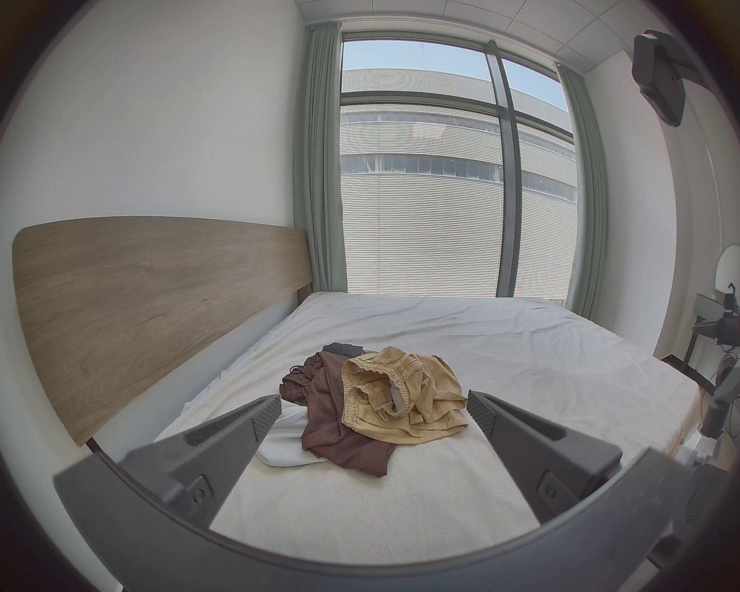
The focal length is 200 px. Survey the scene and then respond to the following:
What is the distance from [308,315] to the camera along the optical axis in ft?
3.34

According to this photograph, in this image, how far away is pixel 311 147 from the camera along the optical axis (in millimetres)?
1199

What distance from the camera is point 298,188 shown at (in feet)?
4.27

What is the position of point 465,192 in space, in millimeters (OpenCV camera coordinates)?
(780, -845, 1419)

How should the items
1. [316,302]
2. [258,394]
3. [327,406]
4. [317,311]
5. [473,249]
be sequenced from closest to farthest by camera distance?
[327,406]
[258,394]
[317,311]
[316,302]
[473,249]

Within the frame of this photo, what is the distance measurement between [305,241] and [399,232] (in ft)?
2.37

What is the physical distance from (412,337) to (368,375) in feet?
1.25

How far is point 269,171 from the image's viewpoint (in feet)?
3.09

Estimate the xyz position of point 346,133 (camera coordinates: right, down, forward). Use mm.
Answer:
(-190, -1329, 1344)

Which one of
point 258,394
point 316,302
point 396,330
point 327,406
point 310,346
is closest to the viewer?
point 327,406

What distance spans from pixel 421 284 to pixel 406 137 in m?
1.21

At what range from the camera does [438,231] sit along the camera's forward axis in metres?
1.51

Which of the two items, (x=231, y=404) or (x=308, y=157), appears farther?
(x=308, y=157)

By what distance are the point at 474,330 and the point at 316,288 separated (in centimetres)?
112.6

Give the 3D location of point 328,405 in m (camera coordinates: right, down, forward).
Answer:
(-0.087, 0.232, 0.389)

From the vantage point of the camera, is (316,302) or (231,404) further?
(316,302)

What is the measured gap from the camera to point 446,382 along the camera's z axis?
0.49 metres

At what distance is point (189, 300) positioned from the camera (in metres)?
0.45

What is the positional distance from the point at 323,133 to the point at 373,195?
591 millimetres

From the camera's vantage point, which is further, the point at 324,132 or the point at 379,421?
the point at 324,132

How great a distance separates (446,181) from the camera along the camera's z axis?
140.6cm

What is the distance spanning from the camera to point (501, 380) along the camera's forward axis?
0.53 metres

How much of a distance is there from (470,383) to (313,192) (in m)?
1.43
